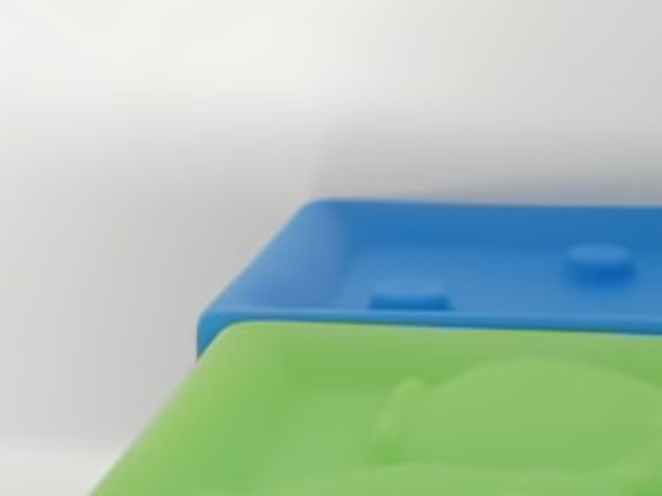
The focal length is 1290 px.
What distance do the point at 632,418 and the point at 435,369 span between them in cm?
1.7

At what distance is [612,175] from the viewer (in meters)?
0.16

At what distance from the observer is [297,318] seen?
113 millimetres

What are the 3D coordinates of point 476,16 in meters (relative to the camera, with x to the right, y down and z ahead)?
(0.018, -0.028, 0.158)

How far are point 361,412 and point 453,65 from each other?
74 mm

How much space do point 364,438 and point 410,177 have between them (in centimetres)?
7.7

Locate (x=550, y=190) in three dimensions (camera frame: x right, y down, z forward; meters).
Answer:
(0.027, -0.007, 0.161)

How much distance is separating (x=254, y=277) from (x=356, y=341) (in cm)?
2.8

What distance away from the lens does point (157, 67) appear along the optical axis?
0.17m

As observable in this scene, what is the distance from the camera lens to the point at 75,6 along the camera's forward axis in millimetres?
167

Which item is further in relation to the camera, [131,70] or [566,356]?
[131,70]

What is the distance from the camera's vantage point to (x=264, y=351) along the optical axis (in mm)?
105

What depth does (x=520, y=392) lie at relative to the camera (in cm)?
9.4

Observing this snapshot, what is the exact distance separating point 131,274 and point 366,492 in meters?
0.10

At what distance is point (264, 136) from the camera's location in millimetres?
166

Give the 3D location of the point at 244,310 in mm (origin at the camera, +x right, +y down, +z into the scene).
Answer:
(-8, 6, 117)

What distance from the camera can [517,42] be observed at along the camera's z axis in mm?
158

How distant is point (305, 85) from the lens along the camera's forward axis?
164 mm

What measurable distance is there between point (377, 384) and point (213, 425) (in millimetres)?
14
